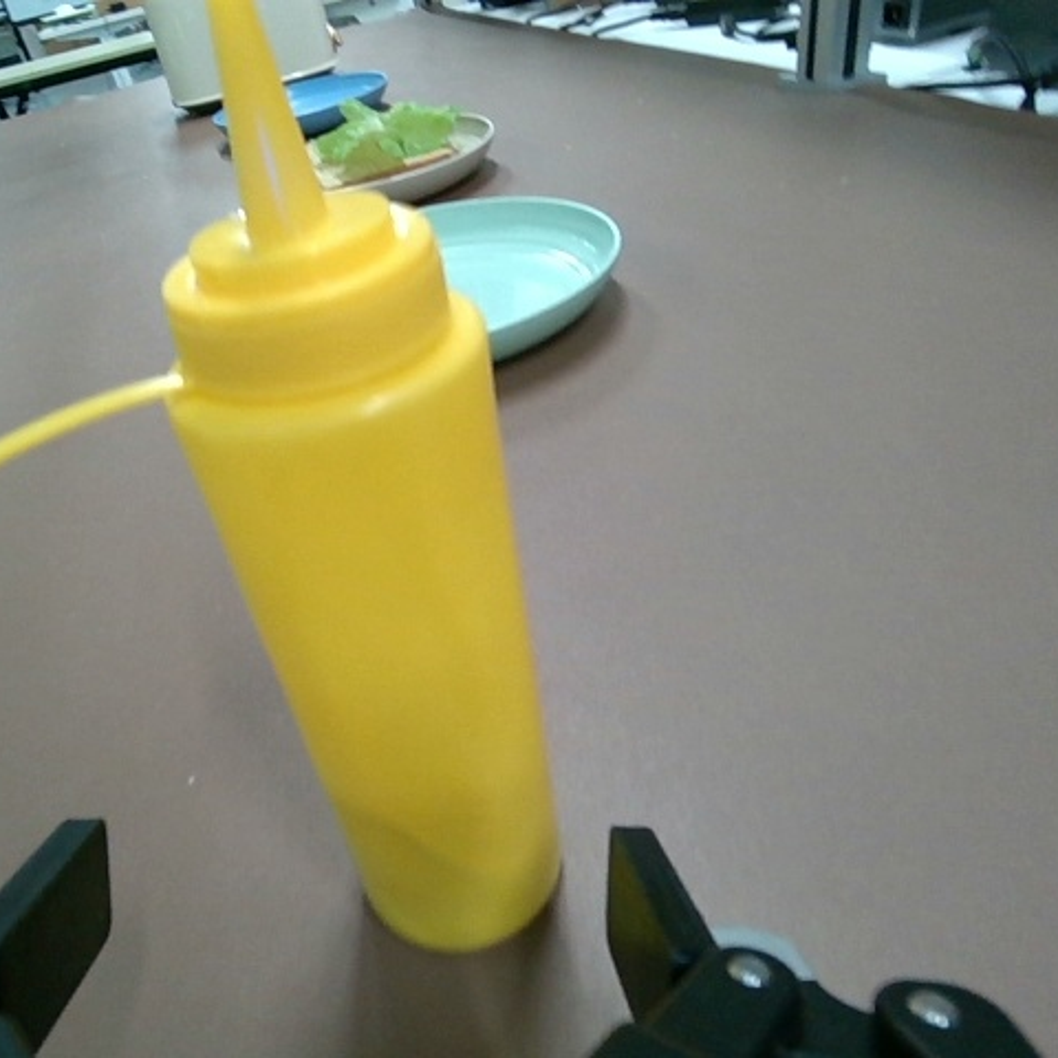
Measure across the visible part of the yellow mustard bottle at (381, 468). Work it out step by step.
Actual size ≈ 4.1 cm
Opposite edges: (205, 494), (500, 452)
Size in pixels = √((500 - 205)² + (494 - 452)²) = 298 px
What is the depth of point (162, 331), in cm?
52.3
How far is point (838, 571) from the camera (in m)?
0.252
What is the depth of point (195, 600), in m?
0.303
